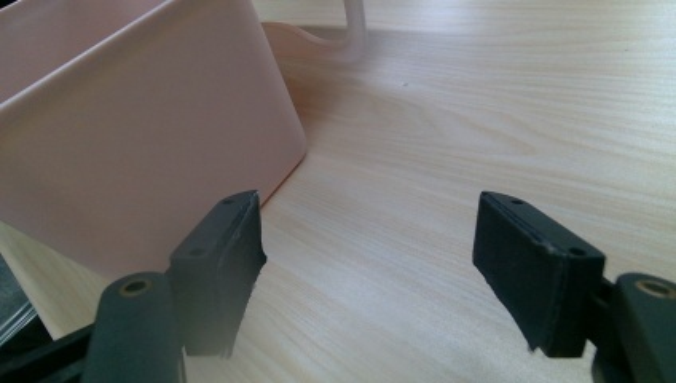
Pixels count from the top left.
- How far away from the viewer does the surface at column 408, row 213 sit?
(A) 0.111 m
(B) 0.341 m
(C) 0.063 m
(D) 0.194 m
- D
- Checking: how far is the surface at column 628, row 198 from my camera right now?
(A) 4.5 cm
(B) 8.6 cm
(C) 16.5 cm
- C
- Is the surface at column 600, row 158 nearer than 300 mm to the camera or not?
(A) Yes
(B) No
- A
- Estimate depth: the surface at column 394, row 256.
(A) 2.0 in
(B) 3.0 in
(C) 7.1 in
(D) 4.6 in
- C
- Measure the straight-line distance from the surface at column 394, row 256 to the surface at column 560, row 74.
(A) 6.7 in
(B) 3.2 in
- A
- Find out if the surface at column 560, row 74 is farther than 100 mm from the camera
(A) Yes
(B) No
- A
